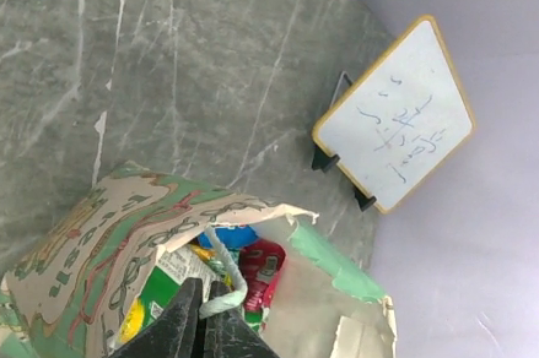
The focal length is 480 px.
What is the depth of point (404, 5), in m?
0.726
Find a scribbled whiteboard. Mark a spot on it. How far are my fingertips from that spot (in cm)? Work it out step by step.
Where the fingertips would meet: pixel (232, 290), depth ≈ 14.9 cm
Scribbled whiteboard: pixel (403, 117), depth ≈ 70.0 cm
Ahead = object depth - fingertip depth = 70.0 - 14.9 = 55.1 cm
Right of the fingertips ≈ 25.4 cm
Down from the fingertips ≈ -18.4 cm
Total distance = √(ahead² + right² + down²) = √(55.1² + 25.4² + (-18.4)²) = 63.4 cm
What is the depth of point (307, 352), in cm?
36.8
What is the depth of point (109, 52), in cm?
43.4
